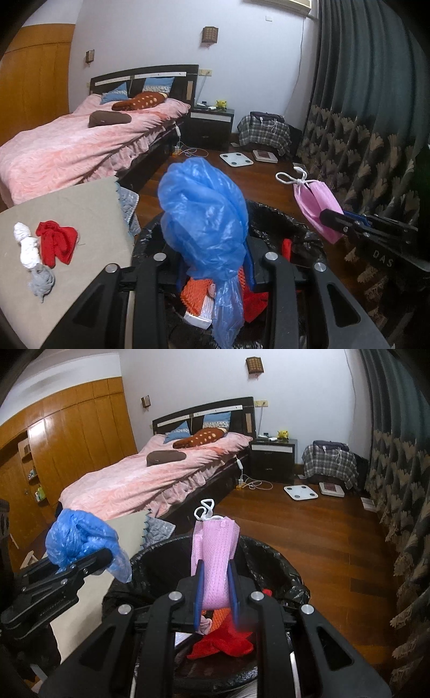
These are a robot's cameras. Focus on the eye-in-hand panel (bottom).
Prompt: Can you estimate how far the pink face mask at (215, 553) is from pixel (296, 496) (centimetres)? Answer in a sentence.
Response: The pink face mask at (215, 553) lies at a distance from pixel (296, 496) of about 154.3 centimetres.

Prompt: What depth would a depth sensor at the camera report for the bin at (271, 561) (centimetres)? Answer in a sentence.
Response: The bin at (271, 561) lies at roughly 30.3 centimetres from the camera.

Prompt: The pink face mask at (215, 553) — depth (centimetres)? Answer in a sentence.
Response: The distance from the camera to the pink face mask at (215, 553) is 12.8 centimetres.

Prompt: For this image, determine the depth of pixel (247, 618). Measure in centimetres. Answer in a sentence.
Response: By my estimate, pixel (247, 618) is 6.7 centimetres from the camera.

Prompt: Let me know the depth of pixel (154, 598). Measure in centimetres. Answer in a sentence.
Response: The z-distance from the camera to pixel (154, 598) is 32.4 centimetres.

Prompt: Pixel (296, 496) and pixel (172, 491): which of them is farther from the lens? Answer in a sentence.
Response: Measured from the camera, the farther of pixel (296, 496) and pixel (172, 491) is pixel (296, 496).

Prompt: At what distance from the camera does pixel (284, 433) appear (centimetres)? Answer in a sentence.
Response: The depth of pixel (284, 433) is 158.2 centimetres.

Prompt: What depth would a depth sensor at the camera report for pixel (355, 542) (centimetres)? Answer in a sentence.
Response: The distance between the lens and pixel (355, 542) is 85.9 centimetres.

